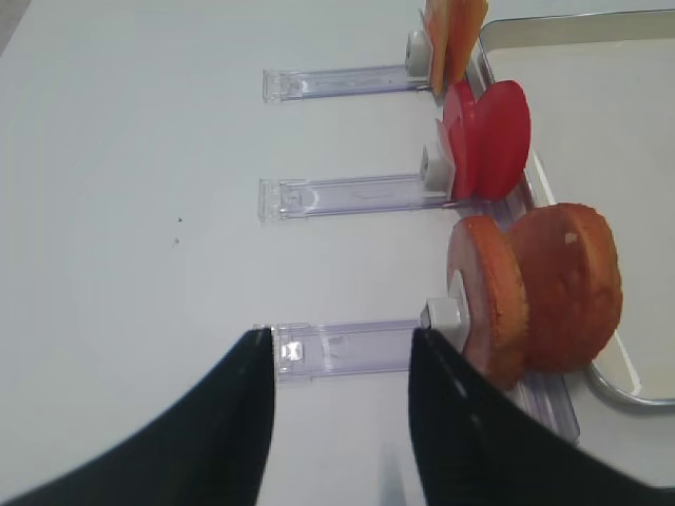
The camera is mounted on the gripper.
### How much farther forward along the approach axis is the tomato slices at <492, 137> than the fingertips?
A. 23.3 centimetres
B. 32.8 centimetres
A. 23.3 centimetres

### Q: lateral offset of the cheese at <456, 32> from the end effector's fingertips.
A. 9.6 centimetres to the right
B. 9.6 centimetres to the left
A. 9.6 centimetres to the right

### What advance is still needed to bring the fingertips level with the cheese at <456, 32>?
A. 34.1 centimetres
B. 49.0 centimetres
A. 34.1 centimetres

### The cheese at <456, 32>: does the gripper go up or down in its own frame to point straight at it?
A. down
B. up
B. up

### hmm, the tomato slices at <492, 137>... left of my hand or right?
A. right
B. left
A. right

